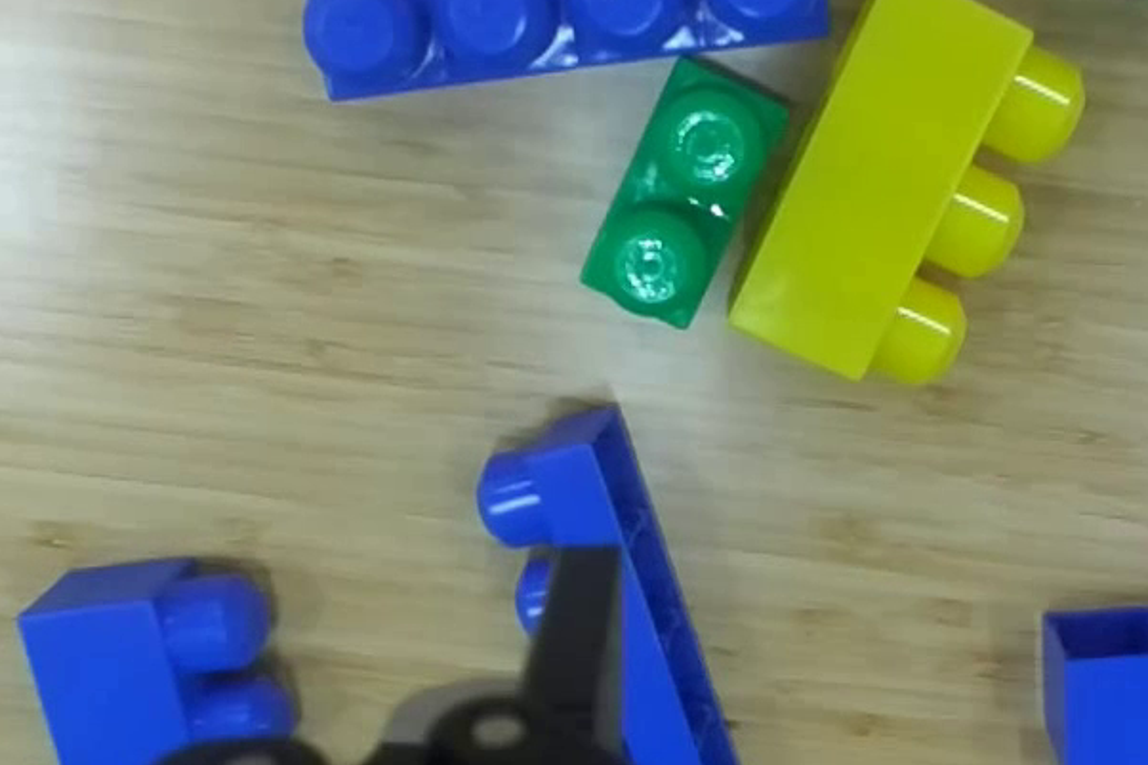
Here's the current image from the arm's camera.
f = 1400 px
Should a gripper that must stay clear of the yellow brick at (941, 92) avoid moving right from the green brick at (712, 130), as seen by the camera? Yes
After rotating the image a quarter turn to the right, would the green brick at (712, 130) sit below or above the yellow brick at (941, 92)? Above
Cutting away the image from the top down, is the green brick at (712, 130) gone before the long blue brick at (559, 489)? Yes
